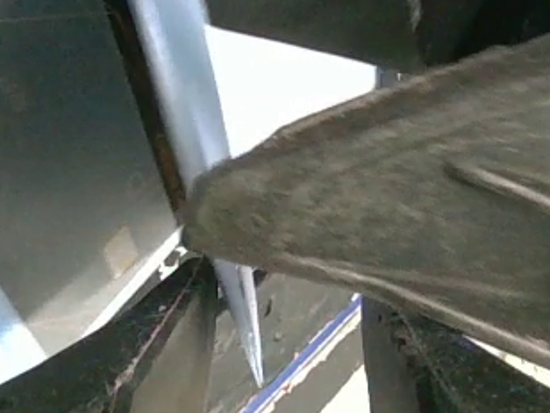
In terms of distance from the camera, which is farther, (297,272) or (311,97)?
(311,97)

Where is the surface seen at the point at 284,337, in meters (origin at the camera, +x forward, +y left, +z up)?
(0.297, -0.004, -0.055)

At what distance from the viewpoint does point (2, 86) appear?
0.133 meters

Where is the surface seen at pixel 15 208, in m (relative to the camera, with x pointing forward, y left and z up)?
(0.148, 0.054, 0.000)

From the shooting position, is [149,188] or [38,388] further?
[149,188]

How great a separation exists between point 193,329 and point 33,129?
56mm

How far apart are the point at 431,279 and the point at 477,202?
14mm

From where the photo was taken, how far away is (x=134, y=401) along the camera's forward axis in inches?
3.11

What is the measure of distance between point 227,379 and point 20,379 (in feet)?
0.620

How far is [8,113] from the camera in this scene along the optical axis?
0.447 ft

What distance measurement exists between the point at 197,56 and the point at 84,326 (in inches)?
2.99

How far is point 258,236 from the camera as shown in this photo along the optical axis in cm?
8.9

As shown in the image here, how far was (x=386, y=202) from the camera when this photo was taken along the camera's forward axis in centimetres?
8.9

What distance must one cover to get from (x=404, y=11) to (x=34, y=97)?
3.27 inches

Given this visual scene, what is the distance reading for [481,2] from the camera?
0.540 ft

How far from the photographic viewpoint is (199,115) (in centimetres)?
16.7

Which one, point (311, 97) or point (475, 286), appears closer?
point (475, 286)

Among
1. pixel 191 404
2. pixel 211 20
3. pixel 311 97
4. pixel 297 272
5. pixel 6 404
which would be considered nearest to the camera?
pixel 6 404

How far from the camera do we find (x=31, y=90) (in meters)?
0.139

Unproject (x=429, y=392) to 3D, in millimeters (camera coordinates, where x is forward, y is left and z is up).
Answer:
(81, -18, -21)

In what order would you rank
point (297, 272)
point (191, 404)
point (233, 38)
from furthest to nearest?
1. point (233, 38)
2. point (191, 404)
3. point (297, 272)

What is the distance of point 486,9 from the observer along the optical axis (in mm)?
164

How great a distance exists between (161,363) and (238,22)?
84mm
